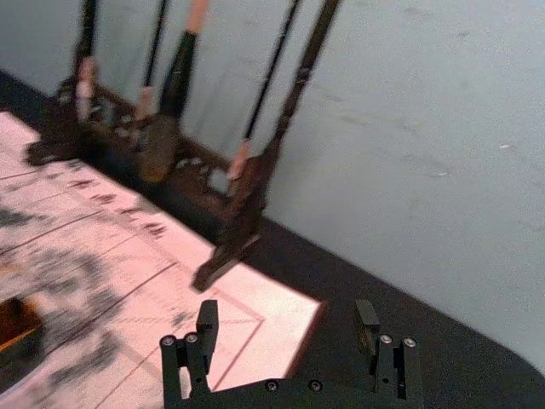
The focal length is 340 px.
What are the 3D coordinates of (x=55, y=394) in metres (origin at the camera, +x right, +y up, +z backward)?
(-0.128, -0.114, -0.198)

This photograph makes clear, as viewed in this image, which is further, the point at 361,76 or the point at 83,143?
the point at 83,143

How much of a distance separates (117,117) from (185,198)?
122mm

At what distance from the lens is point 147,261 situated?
0.313m

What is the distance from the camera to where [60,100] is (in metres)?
0.368

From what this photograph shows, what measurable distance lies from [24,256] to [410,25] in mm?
416

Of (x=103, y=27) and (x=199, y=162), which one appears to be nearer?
(x=199, y=162)

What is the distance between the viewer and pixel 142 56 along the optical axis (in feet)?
1.533

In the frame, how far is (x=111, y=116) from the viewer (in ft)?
1.447

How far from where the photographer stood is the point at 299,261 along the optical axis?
399mm

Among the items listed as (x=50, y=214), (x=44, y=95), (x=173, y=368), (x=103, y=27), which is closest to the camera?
(x=173, y=368)

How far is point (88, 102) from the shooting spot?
0.365 metres

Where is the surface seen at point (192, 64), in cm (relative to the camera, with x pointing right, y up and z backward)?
(-6.7, 12.2, -29.1)

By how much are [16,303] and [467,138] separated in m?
0.407

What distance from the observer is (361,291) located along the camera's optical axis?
0.389 metres

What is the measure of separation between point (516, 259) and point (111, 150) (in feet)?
1.708

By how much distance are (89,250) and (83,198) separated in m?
0.085

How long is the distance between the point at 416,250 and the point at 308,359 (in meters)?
0.203

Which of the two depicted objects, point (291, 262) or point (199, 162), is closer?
point (199, 162)

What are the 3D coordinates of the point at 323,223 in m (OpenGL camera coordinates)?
(0.069, -0.025, -0.438)

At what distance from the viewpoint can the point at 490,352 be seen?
14.86 inches

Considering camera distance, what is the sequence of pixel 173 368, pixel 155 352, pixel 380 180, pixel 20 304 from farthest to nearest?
pixel 380 180, pixel 155 352, pixel 20 304, pixel 173 368

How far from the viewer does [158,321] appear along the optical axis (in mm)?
264
